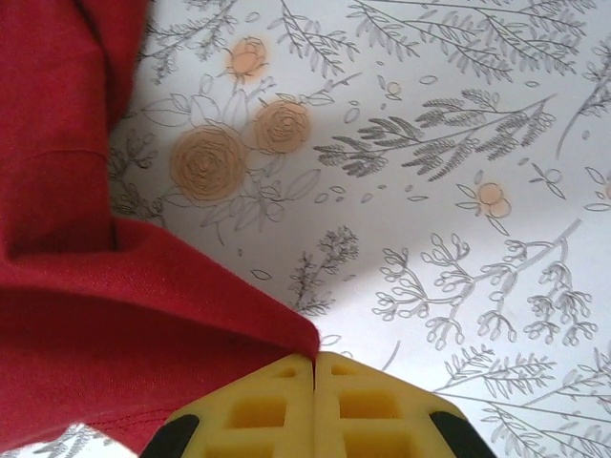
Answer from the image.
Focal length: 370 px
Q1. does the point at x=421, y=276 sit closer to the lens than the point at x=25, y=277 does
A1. No.

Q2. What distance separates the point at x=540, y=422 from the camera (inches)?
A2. 6.6

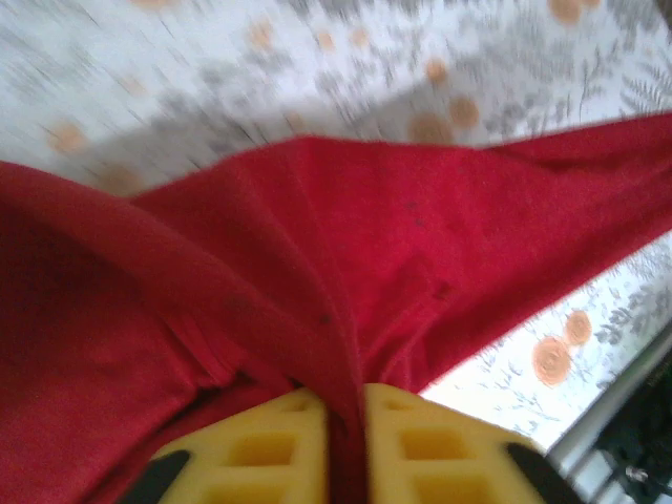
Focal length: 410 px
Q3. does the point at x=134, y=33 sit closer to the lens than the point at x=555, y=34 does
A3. Yes.

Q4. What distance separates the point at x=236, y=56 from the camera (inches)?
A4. 10.5

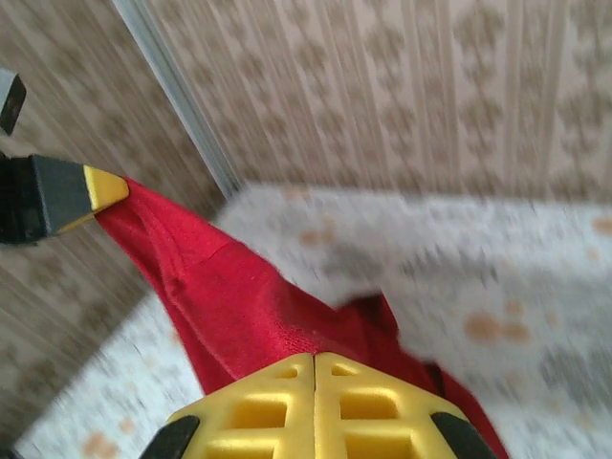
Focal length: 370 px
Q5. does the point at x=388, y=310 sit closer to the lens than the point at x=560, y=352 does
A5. No.

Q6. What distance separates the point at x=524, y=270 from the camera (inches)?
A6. 21.8

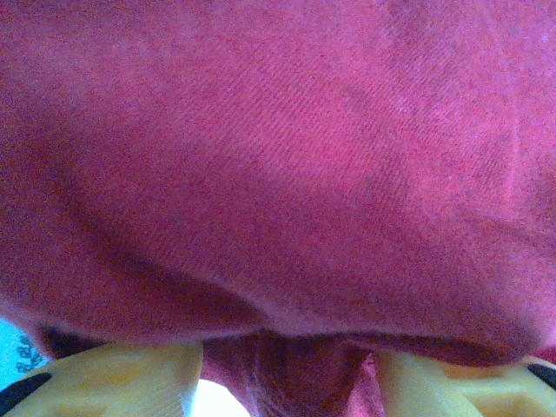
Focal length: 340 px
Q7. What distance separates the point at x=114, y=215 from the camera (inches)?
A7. 2.7

